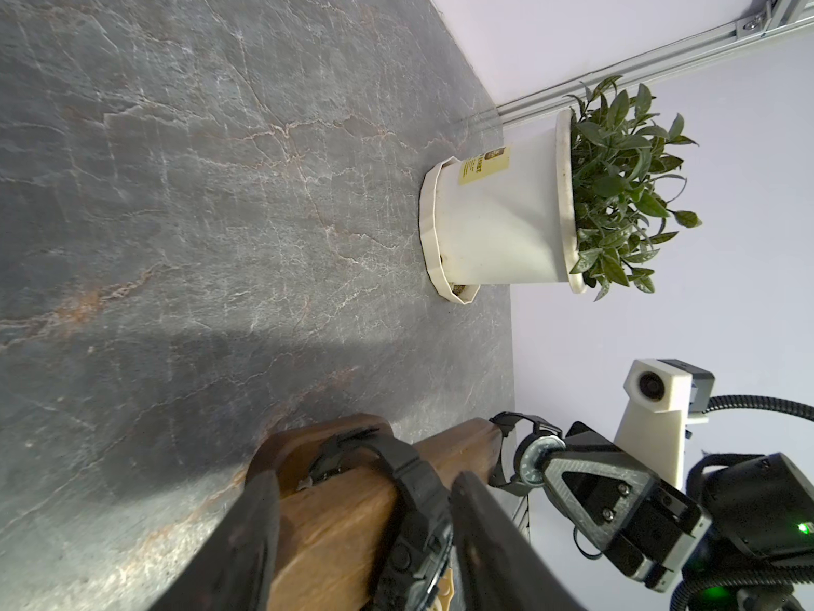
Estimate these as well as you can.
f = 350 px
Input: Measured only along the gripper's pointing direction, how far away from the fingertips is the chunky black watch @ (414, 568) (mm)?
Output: 15 millimeters
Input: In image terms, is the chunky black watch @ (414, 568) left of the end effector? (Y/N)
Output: N
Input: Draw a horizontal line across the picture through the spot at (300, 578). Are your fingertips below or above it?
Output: above
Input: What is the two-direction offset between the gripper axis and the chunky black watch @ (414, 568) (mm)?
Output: right: 22 millimeters, then down: 65 millimeters
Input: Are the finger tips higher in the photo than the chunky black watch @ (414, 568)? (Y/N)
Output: Y
